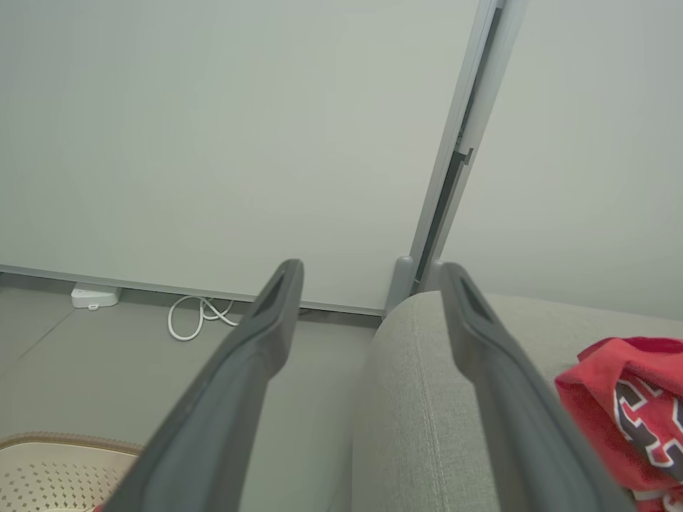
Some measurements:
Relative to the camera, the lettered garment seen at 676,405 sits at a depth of 21 centimeters.
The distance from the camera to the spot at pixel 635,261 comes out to 76 centimeters.
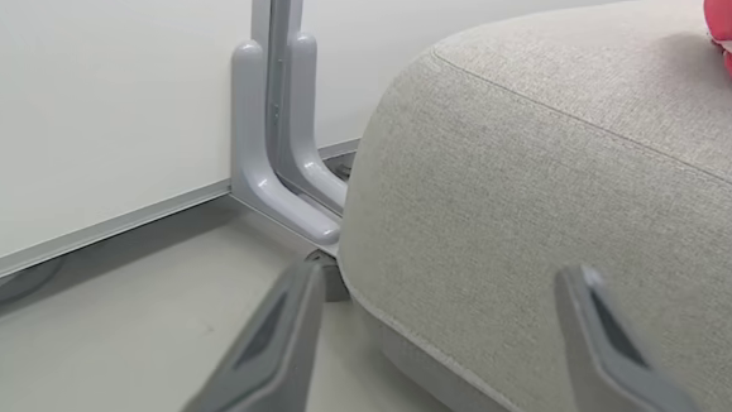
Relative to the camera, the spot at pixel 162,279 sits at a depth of 71 centimeters.
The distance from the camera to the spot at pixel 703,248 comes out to 32 centimeters.
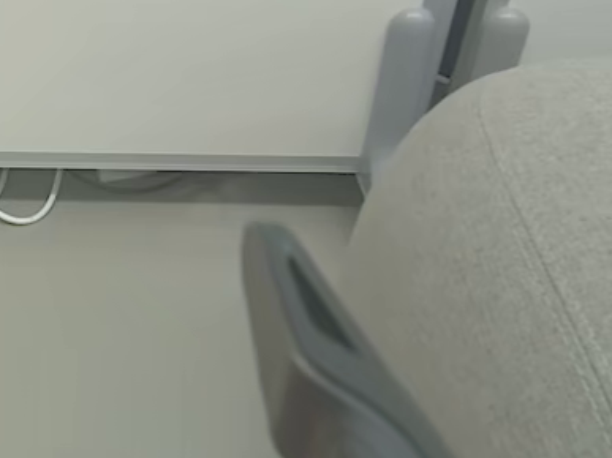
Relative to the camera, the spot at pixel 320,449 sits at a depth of 8 centimeters.
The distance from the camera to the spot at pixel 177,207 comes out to 84 centimeters.
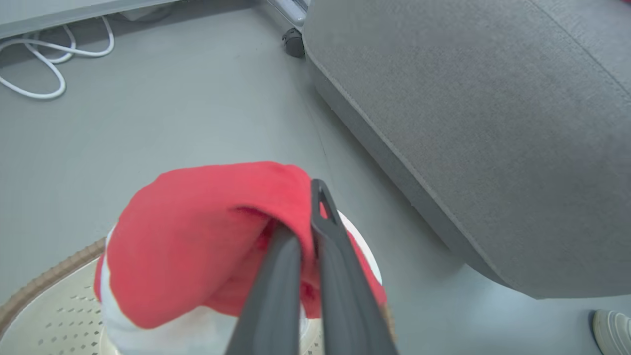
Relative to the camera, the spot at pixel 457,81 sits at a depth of 25 centimeters.
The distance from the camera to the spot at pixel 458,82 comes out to 25 centimeters.
